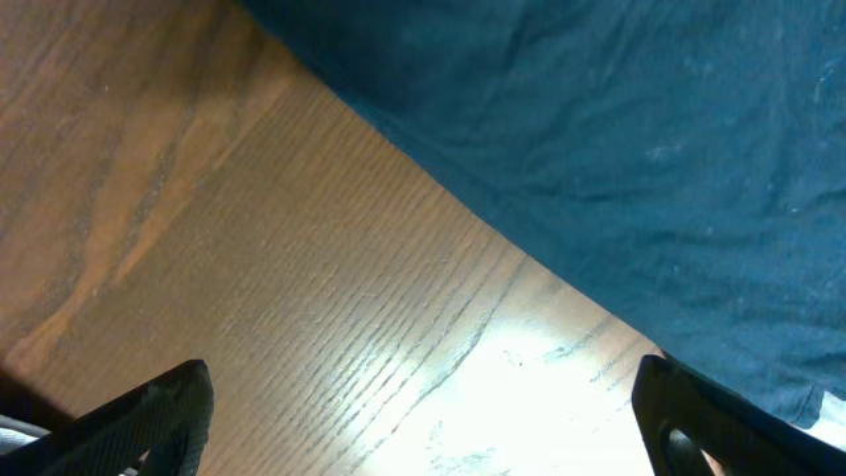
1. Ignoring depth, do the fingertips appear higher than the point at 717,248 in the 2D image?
no
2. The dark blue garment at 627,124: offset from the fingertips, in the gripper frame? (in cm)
right: 10.2 centimeters, then up: 3.4 centimeters, then forward: 14.3 centimeters
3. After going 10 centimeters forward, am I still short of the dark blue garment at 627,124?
yes
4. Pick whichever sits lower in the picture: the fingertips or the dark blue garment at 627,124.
the fingertips
